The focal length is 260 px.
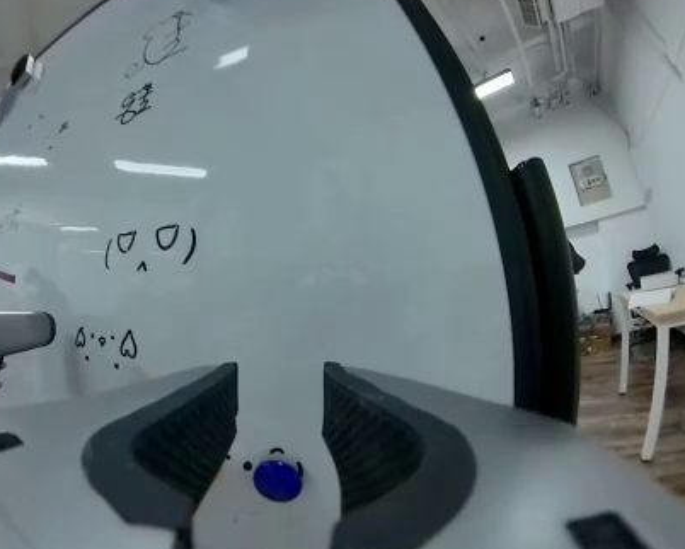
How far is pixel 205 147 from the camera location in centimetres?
15.5

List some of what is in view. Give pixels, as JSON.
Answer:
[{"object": "blue magnet", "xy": [278, 481]}]

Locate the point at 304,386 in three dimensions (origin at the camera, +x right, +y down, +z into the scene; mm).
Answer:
(-20, 63, 141)

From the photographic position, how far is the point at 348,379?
100mm

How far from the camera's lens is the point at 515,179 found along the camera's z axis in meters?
0.140

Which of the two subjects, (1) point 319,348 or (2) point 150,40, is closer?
(1) point 319,348

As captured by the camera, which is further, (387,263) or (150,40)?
(150,40)

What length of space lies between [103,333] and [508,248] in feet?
0.935

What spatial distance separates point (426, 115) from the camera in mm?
149

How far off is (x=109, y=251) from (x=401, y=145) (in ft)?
0.761

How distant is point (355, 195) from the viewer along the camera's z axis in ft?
0.484

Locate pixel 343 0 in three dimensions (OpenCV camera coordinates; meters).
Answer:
(0.017, -0.246, 0.161)

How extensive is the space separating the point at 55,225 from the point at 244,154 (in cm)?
22.9

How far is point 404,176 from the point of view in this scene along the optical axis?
147 millimetres

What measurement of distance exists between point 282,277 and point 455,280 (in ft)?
0.317

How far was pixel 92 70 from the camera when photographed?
0.573ft

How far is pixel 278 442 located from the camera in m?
0.138
